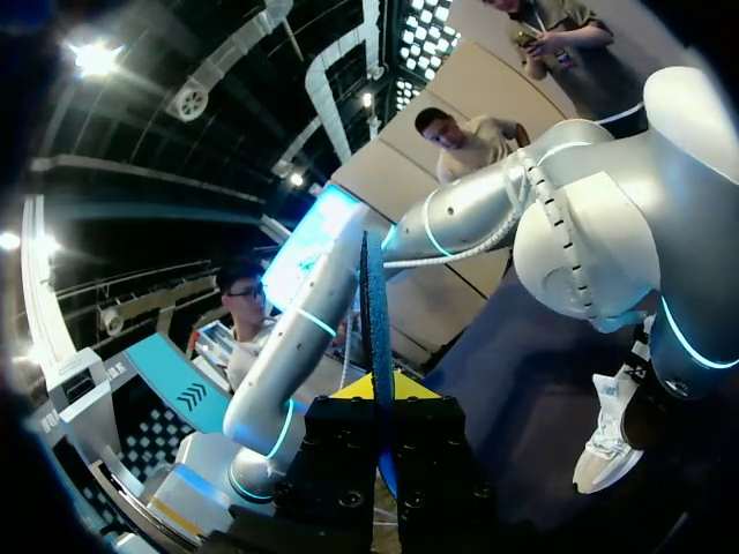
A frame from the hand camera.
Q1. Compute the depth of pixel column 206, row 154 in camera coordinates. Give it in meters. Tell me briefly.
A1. Maybe 3.12 m.

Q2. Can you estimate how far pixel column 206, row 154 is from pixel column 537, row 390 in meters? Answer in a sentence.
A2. I get 5.29 m.

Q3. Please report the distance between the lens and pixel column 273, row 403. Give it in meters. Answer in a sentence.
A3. It's 0.32 m away.

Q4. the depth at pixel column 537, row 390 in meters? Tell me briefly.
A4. 0.47 m, roughly.

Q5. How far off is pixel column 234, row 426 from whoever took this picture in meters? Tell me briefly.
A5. 0.28 m, roughly.

